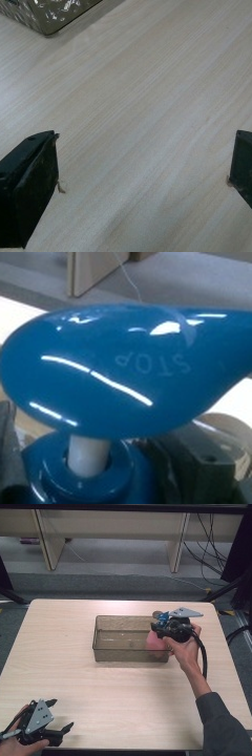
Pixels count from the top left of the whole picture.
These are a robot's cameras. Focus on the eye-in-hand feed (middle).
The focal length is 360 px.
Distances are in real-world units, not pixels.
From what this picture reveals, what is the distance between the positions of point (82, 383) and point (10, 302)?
1.315 feet

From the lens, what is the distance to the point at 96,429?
62 mm

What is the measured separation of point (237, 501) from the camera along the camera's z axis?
2.88 inches

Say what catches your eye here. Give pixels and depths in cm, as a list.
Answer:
- blue-capped pump bottle (89, 488): 7.3 cm

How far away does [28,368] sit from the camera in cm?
6.2

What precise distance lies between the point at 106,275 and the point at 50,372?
1.817 meters

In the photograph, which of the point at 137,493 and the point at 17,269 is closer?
the point at 137,493

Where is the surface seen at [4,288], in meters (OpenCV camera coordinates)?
(-0.575, -0.427, 1.651)

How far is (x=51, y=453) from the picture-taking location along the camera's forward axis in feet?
0.258

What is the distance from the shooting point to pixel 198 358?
0.065 metres

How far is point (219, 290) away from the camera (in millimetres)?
1904

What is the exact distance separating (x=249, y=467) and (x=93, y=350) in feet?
0.484

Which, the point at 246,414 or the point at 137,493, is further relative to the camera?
the point at 246,414

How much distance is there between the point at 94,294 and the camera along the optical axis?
1.699 m

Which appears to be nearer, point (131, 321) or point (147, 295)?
point (131, 321)

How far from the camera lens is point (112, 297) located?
5.584ft

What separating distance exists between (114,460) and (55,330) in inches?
1.26

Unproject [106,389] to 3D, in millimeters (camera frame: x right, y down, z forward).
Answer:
(-4, 2, 61)
